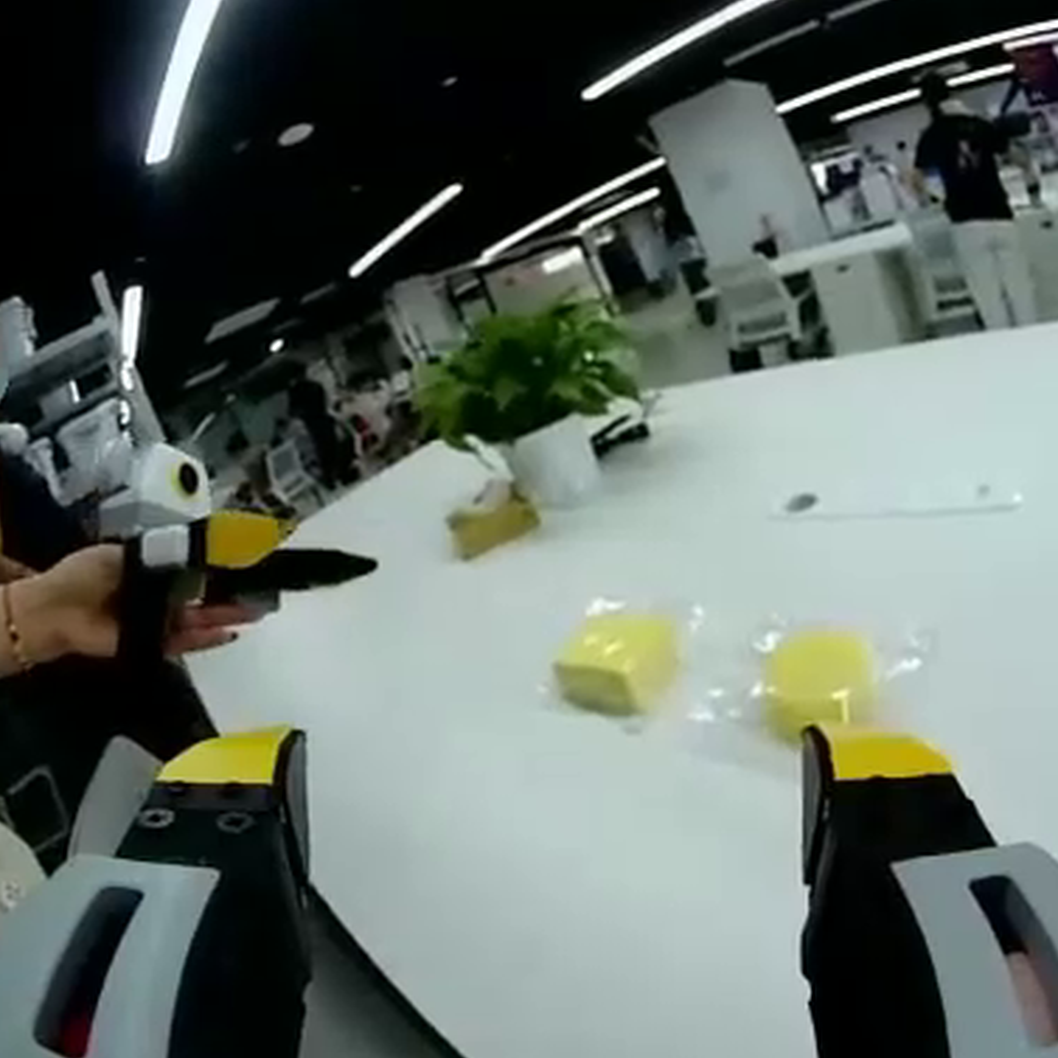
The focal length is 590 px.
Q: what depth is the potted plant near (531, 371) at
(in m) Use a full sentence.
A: The potted plant near (531, 371) has a depth from the camera of 0.899 metres.
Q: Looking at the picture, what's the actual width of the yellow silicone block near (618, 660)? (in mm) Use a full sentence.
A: A grasp on the yellow silicone block near (618, 660) requires a jaw opening of about 96 millimetres.
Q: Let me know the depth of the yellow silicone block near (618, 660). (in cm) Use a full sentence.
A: In camera coordinates, the yellow silicone block near (618, 660) has a depth of 44.7 centimetres.
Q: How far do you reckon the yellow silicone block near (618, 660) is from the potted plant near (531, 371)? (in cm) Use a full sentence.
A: In the real scene, the yellow silicone block near (618, 660) and the potted plant near (531, 371) are separated by 55.2 centimetres, point to point.
